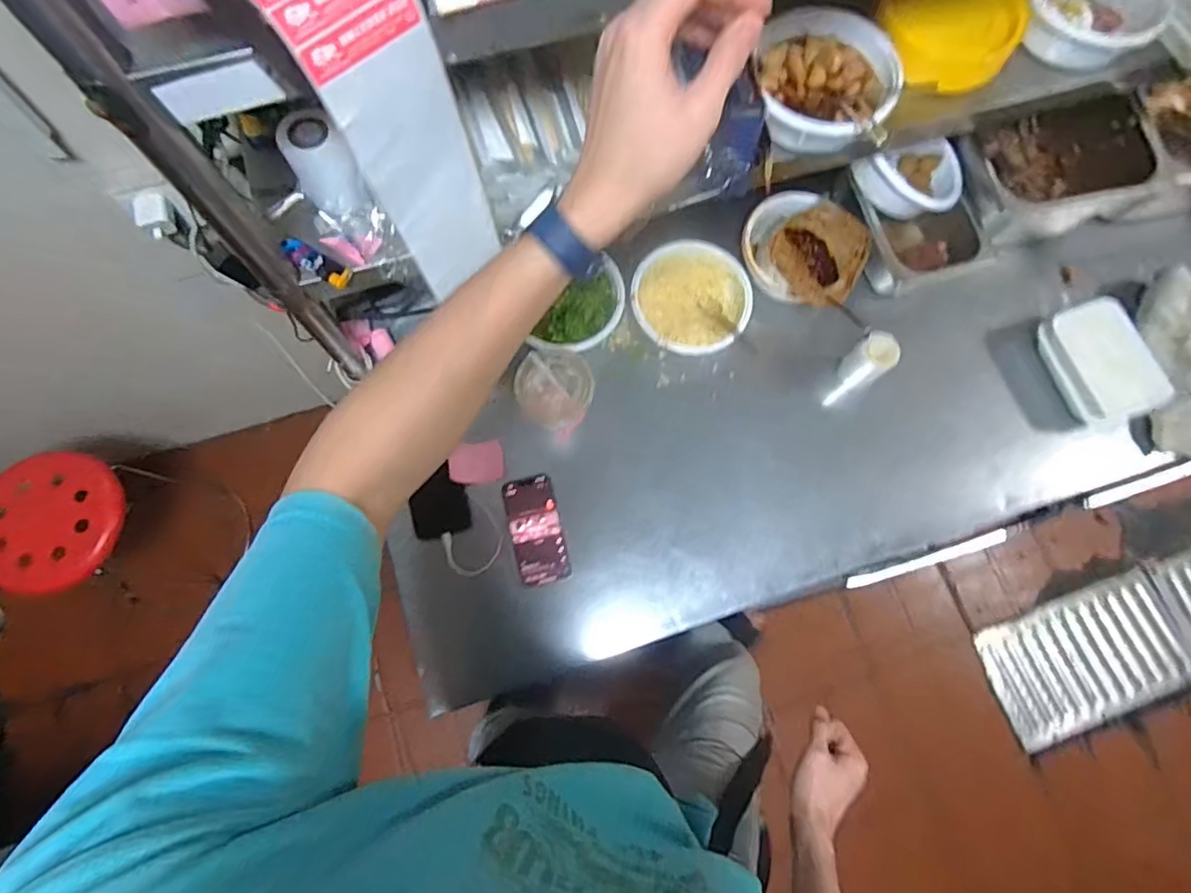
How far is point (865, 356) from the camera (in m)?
0.810
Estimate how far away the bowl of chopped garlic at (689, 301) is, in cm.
86.5
